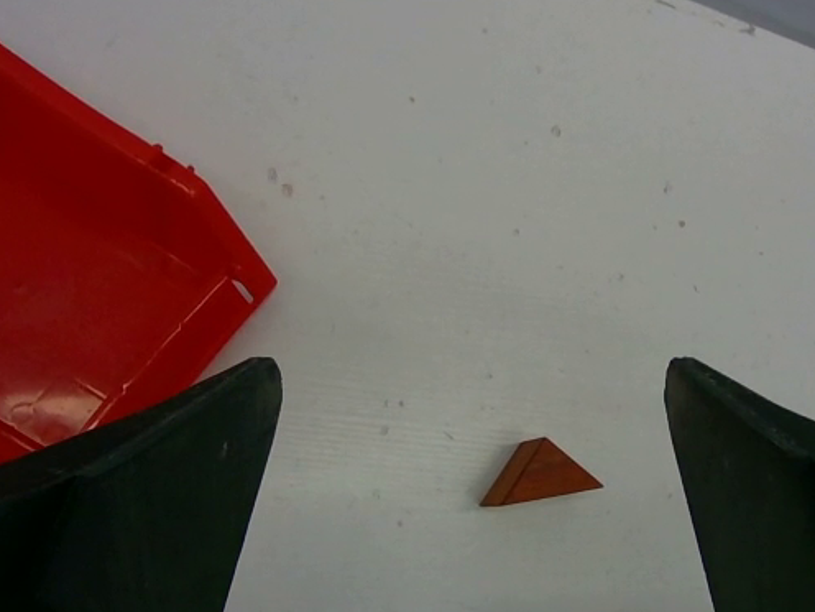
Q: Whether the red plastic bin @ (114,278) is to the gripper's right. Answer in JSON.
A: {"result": false}
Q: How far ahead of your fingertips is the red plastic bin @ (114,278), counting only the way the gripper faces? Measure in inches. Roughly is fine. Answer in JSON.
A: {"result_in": 5}
